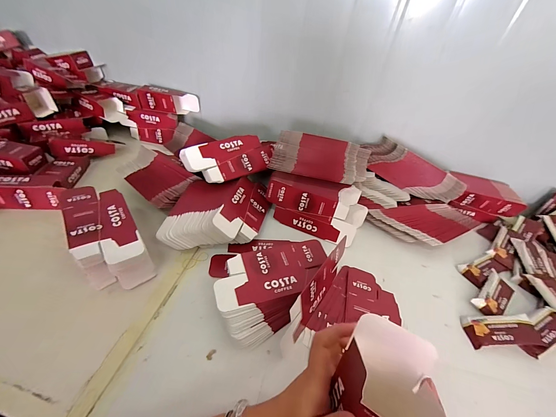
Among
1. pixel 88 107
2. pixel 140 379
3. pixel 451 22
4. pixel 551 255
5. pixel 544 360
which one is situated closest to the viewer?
pixel 140 379

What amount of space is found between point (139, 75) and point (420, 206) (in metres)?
0.884

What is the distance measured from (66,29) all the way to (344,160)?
89.2 centimetres

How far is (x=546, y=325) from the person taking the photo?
0.438 m

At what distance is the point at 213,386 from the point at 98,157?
646mm

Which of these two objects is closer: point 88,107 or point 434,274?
point 434,274

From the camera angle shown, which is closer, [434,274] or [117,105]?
[434,274]

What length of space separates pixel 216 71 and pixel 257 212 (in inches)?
17.60

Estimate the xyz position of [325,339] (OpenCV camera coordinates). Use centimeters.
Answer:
(4.7, 12.8, 24.2)

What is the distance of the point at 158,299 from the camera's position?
1.410 ft

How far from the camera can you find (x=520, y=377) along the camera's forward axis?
1.292ft

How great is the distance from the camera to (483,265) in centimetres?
54.4

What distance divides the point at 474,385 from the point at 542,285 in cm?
28.5

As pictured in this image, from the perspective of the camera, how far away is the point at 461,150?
73.1 cm

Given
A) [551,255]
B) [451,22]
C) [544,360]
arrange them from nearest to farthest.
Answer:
[544,360], [451,22], [551,255]

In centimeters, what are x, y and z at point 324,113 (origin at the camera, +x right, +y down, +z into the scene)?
(12.8, -25.9, 67.5)

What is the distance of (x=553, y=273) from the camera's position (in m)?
0.560

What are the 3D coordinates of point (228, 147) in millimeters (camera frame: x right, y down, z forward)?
(-120, -149, 599)

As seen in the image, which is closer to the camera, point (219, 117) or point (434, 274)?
point (434, 274)

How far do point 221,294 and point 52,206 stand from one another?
455 millimetres

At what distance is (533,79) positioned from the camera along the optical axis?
0.711 meters

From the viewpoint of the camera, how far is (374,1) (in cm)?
52.0

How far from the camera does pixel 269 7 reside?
0.595 m
